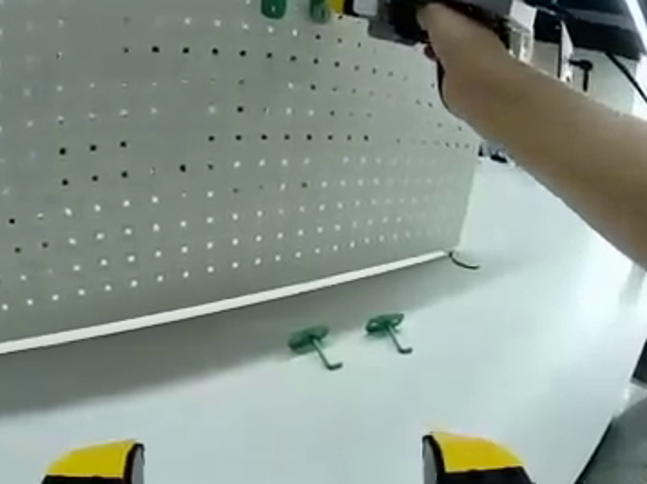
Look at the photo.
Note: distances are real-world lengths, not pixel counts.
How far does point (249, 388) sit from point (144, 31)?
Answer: 30.2 cm
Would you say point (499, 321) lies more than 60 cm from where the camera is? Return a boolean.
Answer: false
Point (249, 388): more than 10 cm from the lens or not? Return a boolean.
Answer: true
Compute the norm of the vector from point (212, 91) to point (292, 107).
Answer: 8.2 cm
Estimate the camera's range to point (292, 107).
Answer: 35.2 cm
